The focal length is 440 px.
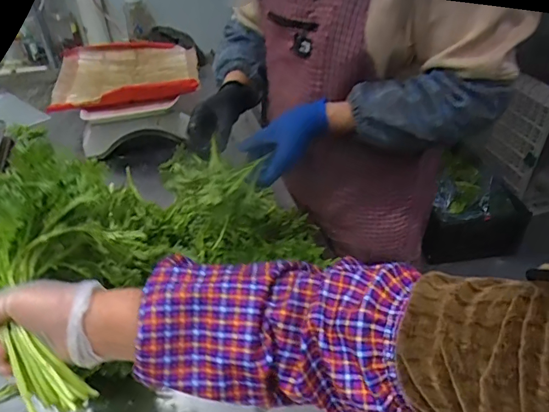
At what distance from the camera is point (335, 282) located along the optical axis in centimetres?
33.5

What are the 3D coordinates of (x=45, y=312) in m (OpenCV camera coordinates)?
(-0.188, 0.088, 0.359)

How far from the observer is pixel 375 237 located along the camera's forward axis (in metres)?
0.792

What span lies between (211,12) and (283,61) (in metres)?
0.777

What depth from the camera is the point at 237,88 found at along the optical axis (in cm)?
74.1

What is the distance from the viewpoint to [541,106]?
2.056 m

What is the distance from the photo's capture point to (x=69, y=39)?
1.562 metres

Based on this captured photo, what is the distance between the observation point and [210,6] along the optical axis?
4.392 feet

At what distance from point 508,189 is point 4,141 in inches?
84.50

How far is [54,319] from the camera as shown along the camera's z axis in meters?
0.359

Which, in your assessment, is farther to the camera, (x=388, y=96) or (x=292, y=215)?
(x=292, y=215)

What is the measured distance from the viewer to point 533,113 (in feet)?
6.948

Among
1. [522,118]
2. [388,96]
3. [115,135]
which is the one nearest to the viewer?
[388,96]

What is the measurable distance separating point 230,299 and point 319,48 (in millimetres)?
436

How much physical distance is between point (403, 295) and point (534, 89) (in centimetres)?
197.7

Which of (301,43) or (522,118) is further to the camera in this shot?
(522,118)

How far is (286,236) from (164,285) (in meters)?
0.409

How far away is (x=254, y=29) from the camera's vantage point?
0.807m

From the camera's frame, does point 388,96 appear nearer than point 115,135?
Yes

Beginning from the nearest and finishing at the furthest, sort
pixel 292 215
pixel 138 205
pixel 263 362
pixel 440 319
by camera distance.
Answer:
pixel 440 319 < pixel 263 362 < pixel 138 205 < pixel 292 215

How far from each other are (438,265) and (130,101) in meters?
1.597

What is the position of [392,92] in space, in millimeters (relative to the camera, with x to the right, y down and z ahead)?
(166, -159, 616)

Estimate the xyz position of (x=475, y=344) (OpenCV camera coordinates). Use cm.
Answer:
(11.0, 7.6, 24.1)
